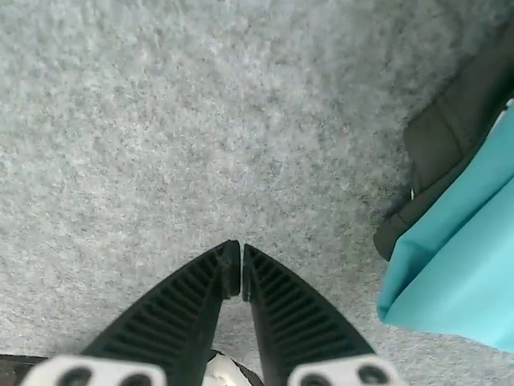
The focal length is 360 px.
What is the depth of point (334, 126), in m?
0.17
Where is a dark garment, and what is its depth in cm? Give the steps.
Location: (443, 138)
Edges: (418, 115), (470, 159)
Apparent span = √((470 − 418)² + (159 − 115)²) = 68 px
Physical span ≈ 2.8 cm
Depth = focal length × physical span / apparent span = 360 × 2.8 / 68 = 14.8 cm
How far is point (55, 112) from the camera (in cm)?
17.3
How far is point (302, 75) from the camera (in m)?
0.16
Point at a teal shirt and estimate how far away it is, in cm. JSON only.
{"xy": [448, 281], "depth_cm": 15.4}
